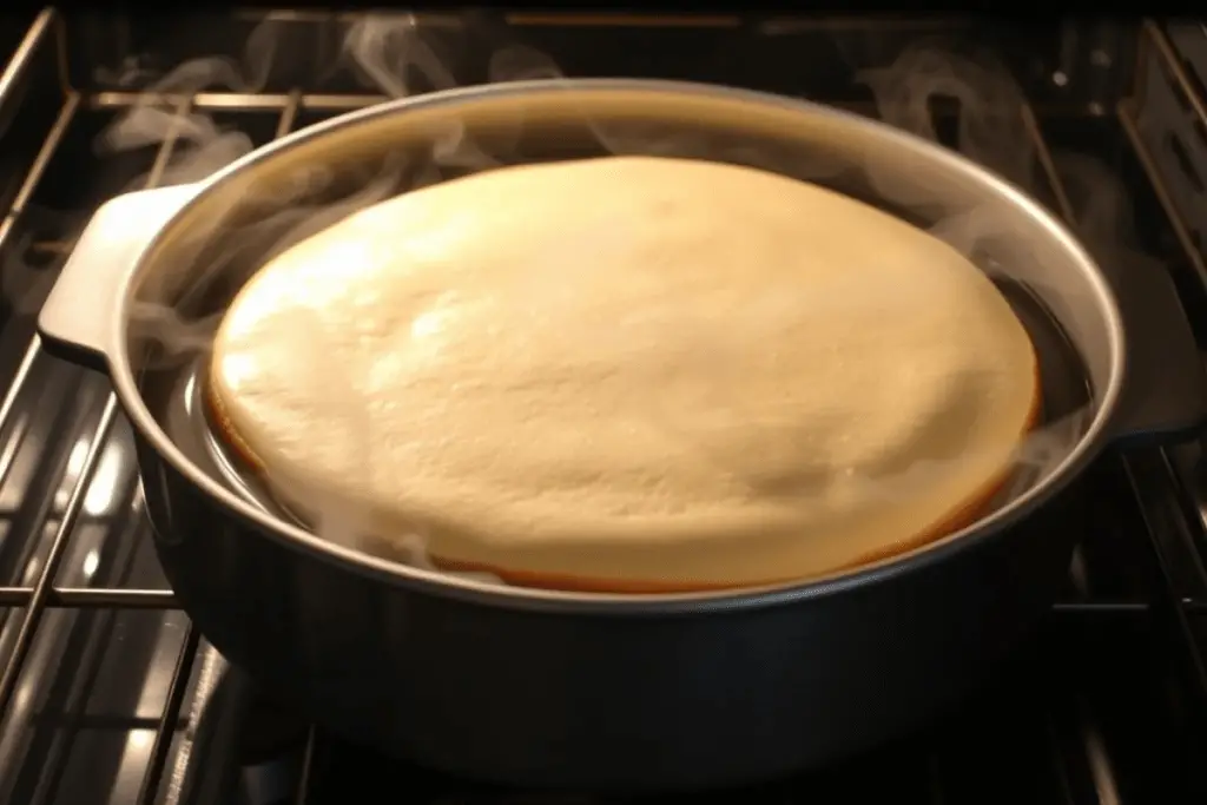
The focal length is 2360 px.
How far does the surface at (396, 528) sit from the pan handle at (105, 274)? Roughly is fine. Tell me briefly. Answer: The pan handle at (105, 274) and the surface at (396, 528) are 123 mm apart.
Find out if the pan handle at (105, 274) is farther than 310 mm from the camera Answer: Yep.
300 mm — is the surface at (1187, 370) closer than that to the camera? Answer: Nope.
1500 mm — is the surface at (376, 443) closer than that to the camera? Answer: Yep.
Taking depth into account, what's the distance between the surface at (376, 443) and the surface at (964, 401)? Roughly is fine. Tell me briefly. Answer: The surface at (376, 443) and the surface at (964, 401) sit about 163 mm from each other.
